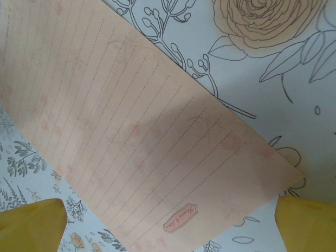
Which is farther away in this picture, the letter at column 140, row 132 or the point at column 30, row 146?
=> The point at column 30, row 146
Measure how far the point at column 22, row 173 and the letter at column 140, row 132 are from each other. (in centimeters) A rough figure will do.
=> 17 cm
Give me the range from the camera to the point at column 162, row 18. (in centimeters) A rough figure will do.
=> 10 cm
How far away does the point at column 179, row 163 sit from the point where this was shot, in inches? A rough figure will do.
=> 5 in
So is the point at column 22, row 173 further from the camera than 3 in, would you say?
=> Yes
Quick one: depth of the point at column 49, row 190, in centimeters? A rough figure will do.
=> 20 cm
